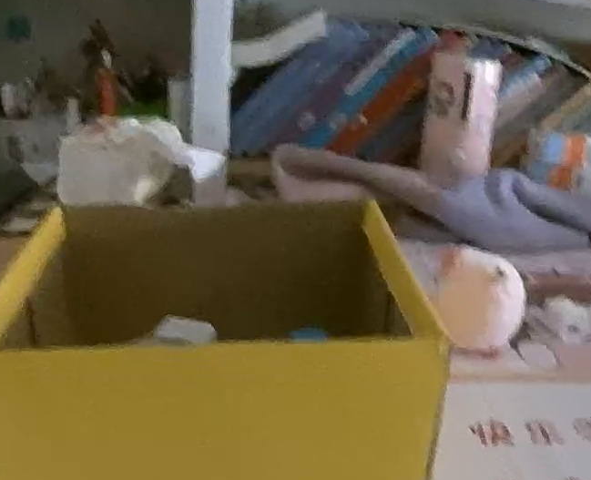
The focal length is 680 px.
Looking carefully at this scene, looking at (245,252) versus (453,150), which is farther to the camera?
(453,150)

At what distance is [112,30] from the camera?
1.04 metres

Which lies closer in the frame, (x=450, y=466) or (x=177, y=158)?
(x=450, y=466)

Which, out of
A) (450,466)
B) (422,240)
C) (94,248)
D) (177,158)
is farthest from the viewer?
(422,240)

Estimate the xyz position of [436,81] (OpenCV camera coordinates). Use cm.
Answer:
(16.6, -19.8, 81.0)

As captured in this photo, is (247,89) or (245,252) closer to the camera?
(245,252)

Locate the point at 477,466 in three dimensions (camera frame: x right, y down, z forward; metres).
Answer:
(0.113, 0.141, 0.398)

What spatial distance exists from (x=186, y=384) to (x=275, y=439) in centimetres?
5.4

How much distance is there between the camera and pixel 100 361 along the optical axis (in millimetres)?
298

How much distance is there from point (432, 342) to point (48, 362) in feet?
0.59

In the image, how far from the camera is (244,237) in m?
0.51

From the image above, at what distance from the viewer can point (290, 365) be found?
30.7cm

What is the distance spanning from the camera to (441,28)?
86.2 cm

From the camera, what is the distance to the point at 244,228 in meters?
0.51

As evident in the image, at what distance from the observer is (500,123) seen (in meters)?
0.88

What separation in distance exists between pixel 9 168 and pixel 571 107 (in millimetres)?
733

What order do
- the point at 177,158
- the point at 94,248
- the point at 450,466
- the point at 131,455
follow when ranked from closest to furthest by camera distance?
the point at 131,455, the point at 450,466, the point at 94,248, the point at 177,158

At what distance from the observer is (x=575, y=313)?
0.56 meters

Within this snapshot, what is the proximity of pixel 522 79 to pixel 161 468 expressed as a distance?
2.399ft

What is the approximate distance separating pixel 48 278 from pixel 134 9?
0.70 meters

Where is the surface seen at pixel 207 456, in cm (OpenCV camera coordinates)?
(-4.6, 10.6, 32.4)

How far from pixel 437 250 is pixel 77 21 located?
713 millimetres

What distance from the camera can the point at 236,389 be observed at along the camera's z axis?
12.21 inches
